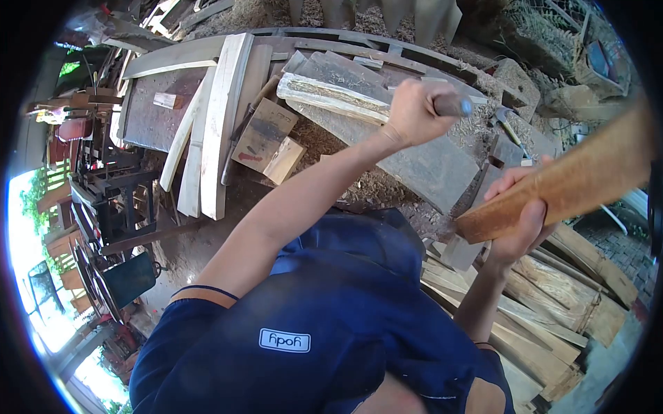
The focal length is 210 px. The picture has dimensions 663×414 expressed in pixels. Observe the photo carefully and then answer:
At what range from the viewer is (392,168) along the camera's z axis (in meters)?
0.44

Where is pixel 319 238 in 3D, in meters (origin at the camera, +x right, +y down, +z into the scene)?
(-0.020, 0.053, 0.357)

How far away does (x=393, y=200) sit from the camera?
0.59 metres

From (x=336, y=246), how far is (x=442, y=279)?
101.6 cm

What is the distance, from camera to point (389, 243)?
35.5cm

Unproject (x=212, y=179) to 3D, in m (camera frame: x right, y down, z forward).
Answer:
(-0.379, -0.087, 0.604)

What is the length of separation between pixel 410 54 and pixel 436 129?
56.6 centimetres

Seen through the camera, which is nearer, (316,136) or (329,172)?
(329,172)

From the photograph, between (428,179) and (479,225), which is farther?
(428,179)

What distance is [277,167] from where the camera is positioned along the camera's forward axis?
57.9cm

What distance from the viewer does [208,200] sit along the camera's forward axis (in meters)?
0.65

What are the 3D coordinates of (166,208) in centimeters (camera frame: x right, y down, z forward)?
(-140.2, 1.0, 142.4)

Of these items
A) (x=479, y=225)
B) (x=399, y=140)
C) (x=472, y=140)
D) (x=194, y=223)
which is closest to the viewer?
(x=479, y=225)

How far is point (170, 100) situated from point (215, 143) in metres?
0.34

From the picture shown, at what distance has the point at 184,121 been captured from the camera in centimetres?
61.0

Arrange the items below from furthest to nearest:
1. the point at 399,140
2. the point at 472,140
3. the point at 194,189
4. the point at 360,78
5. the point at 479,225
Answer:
1. the point at 194,189
2. the point at 472,140
3. the point at 360,78
4. the point at 399,140
5. the point at 479,225

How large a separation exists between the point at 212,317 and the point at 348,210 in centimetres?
51.6

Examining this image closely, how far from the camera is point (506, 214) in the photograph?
0.15m

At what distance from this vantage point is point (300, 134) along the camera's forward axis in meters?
0.58

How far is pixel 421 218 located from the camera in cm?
59.0

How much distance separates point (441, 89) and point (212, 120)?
61.8cm

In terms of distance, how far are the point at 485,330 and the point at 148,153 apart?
2.42 m

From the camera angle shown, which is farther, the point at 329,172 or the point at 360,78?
the point at 360,78
